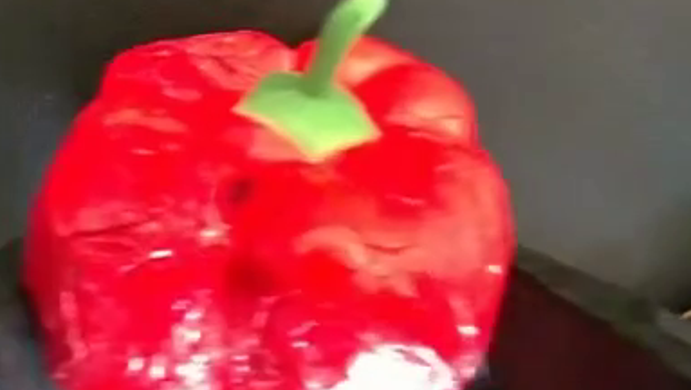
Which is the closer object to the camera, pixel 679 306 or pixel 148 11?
pixel 148 11

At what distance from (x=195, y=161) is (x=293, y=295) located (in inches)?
0.83

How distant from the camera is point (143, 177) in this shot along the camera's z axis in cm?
7.2

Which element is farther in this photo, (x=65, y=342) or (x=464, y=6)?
(x=464, y=6)

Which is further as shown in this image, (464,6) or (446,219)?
(464,6)

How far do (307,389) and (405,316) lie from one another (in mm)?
15

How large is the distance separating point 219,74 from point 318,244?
3.2 centimetres

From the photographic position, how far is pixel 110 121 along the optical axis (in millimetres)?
76

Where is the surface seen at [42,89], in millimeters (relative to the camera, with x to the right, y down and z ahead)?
(-60, -21, 108)

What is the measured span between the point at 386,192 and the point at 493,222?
0.02m

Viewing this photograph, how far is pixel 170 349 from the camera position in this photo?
74 millimetres

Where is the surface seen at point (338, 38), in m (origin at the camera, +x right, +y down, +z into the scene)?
(-0.001, -0.022, 0.084)

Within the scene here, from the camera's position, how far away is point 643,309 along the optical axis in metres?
0.07

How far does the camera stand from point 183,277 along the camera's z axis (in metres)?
0.07

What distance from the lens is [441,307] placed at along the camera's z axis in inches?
2.91

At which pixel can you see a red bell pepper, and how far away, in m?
[267,248], 0.071 m

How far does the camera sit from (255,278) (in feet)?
0.24

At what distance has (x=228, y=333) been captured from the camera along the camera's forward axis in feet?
0.25
